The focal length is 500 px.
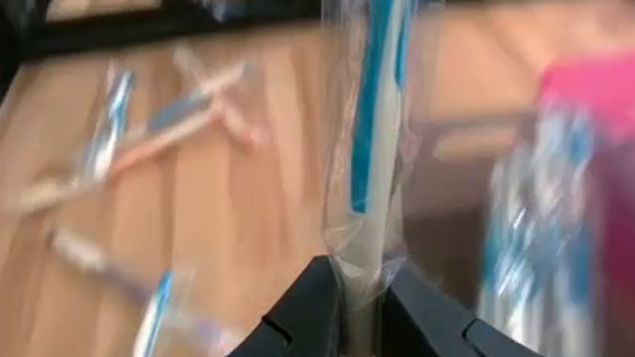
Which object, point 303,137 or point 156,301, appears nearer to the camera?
point 156,301

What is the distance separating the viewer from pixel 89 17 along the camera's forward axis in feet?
1.987

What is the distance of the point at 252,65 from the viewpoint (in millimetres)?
537

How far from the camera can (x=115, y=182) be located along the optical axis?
422 millimetres

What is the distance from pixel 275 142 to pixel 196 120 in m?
0.081

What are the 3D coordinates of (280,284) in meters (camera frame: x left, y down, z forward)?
(0.025, 0.071, 0.338)

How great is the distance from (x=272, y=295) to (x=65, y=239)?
0.534ft

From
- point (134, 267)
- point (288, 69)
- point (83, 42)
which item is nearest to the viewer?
point (134, 267)

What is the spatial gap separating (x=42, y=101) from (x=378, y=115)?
52.7 centimetres

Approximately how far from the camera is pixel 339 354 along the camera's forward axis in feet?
0.279

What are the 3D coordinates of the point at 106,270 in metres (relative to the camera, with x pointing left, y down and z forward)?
(0.146, 0.064, 0.347)

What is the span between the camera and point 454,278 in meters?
0.330

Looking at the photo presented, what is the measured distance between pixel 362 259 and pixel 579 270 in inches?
8.84

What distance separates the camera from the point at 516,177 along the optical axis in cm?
29.6

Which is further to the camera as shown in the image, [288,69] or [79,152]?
[288,69]

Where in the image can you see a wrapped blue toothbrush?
(370, 106)

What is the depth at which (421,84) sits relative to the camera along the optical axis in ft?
1.601

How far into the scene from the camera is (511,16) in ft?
1.881
